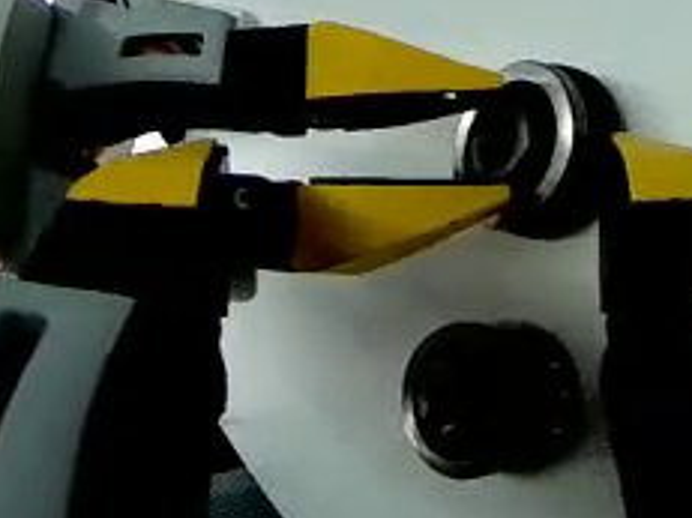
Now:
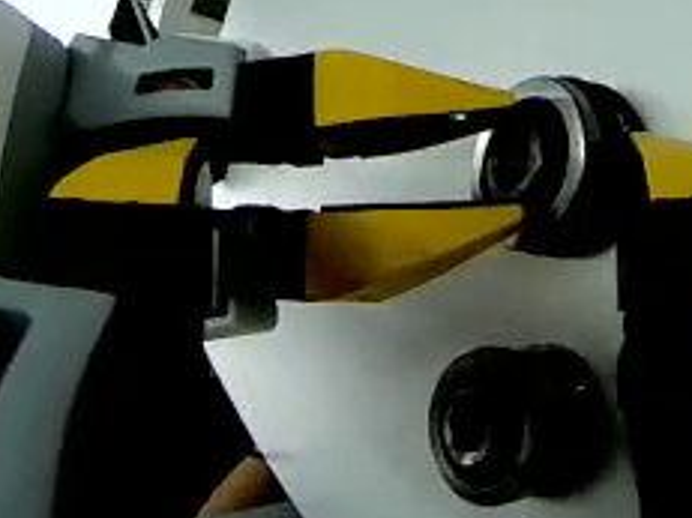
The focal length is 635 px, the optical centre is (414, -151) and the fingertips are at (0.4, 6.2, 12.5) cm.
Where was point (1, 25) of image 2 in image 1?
out of view
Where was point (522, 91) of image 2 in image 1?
[511, 73]
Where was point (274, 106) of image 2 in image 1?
[264, 76]
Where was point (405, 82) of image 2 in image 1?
[398, 58]
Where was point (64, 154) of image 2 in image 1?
[45, 116]
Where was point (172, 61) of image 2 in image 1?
[158, 25]
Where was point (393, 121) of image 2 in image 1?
[385, 97]
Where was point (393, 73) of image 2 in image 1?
[386, 49]
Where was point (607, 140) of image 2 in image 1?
[592, 134]
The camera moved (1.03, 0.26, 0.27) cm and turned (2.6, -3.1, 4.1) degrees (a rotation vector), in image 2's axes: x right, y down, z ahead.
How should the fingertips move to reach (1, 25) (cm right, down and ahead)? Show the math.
Match in image 1: out of view, so can't triangulate
Depth ≈ 13.3 cm
Right of the camera ≈ -10.5 cm
Down from the camera ≈ 4.5 cm
From the fingertips = (right, down, depth) - fingertips = (-10.5, 4.5, 13.3) - (0.4, 6.2, 12.5) = (-10.9, -1.7, 0.8) cm
Is that point where the fingertips would close? no
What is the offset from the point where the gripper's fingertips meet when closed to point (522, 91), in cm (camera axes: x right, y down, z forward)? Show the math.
Match in image 1: (511, 73)
Lens distortion: large, but it mostly cancels out here
Without the rotation = (511, 73) rotated by (-2.6, 3.1, -4.1) degrees = (566, 99)
Parallax in x = 566 - 522 = 44 px
Pixels from centre = 566 - 414 = 152 px
Depth = (focal length × move right - pixels from centre × move ahead) / parallax = (635 × 1.03 - 152 × 0.27) / 44 = (654.05 - 41.04) / 44 = 613.01 / 44 = 13.9 cm
Right of the camera ≈ 2.5 cm
Down from the camera ≈ 5.6 cm
From the fingertips = (right, down, depth) - fingertips = (2.5, 5.6, 13.9) - (0.4, 6.2, 12.5) = (2.1, -0.6, 1.4) cm
Is that point where the fingertips would close? maybe
